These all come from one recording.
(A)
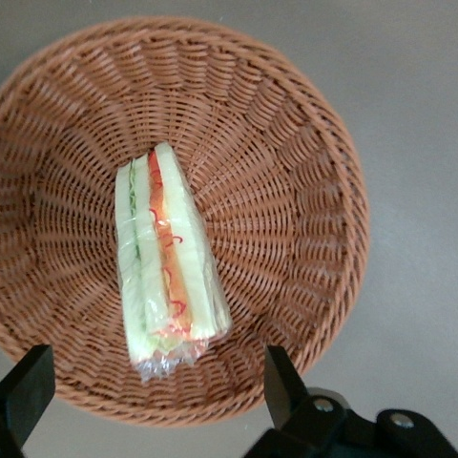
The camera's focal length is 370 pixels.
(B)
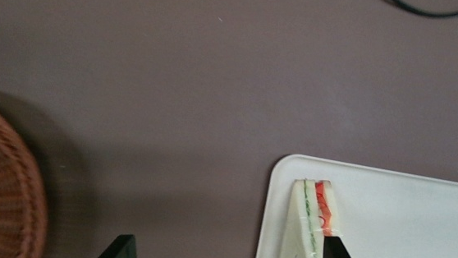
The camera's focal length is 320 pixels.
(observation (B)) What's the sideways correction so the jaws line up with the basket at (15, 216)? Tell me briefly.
Probably 26.1 centimetres left.
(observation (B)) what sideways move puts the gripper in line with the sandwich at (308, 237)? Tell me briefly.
Around 7.3 centimetres right.
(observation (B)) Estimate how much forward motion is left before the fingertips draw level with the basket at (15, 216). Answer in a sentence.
I'd say 19.0 centimetres.
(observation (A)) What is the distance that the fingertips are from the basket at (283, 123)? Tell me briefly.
18.0 centimetres away.
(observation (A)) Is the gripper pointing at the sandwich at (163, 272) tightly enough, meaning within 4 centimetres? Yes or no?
Yes.
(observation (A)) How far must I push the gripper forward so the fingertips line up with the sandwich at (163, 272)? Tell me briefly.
5.0 centimetres forward.
